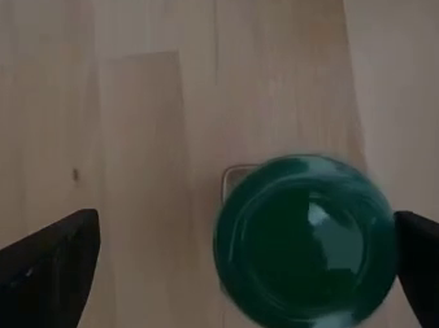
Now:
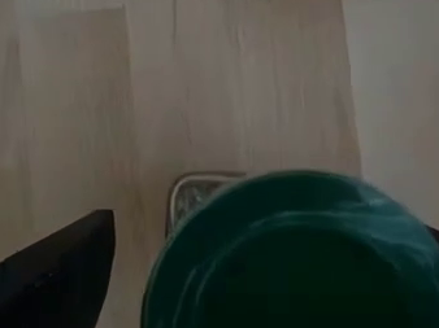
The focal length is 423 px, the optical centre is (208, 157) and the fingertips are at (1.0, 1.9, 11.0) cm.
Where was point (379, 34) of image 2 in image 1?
[381, 64]
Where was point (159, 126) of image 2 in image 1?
[206, 135]
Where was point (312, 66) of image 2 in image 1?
[326, 90]
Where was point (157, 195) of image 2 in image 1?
[207, 184]
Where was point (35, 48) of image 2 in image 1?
[109, 82]
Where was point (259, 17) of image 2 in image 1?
[282, 55]
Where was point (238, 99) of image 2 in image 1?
[267, 114]
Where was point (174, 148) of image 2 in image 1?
[218, 151]
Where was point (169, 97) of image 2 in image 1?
[213, 114]
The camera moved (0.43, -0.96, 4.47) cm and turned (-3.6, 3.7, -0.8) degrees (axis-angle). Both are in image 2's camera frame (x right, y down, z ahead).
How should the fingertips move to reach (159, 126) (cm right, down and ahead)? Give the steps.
In image 1: (206, 135)
Lens distortion: small
Without the rotation = (206, 135) rotated by (3.6, -3.7, 0.8) degrees = (179, 108)
Parallax in x = 179 - 159 = 20 px
Pixels from centre = 179 - 208 = -29 px
Depth = (focal length · move right - pixels from centre · move ahead) / parallax = (423 · 0.43 - (-29) · 4.47) / 20 = (181.89 - (-129.63)) / 20 = 311.52 / 20 = 15.6 cm
Right of the camera = (x - centre x) · depth / focal length = (159 - 208) · 15.6 / 423 = -1.8 cm
Down from the camera = (y - centre y) · depth / focal length = (126 - 157) · 15.6 / 423 = -1.1 cm
Offset = (right, down, depth) - fingertips = (-1.8, -1.1, 15.6) - (1.0, 1.9, 11.0) = (-2.8, -3.0, 4.6) cm
Between the fingers? no
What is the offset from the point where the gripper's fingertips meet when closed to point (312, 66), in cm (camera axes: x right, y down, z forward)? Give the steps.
In image 1: (326, 90)
Lens distortion: small
Without the rotation = (326, 90) rotated by (3.6, -3.7, 0.8) degrees = (299, 65)
Parallax in x = 299 - 312 = -13 px
Pixels from centre = 299 - 208 = 91 px
Depth = (focal length · move right - pixels from centre · move ahead) / parallax = (423 · 0.43 - 91 · 4.47) / (-13) = (181.89 - 406.77) / (-13) = -224.88 / (-13) = 17.3 cm
Right of the camera = (x - centre x) · depth / focal length = (312 - 208) · 17.3 / 423 = 4.3 cm
Down from the camera = (y - centre y) · depth / focal length = (66 - 157) · 17.3 / 423 = -3.7 cm
Offset = (right, down, depth) - fingertips = (4.3, -3.7, 17.3) - (1.0, 1.9, 11.0) = (3.3, -5.6, 6.3) cm
Between the fingers? no
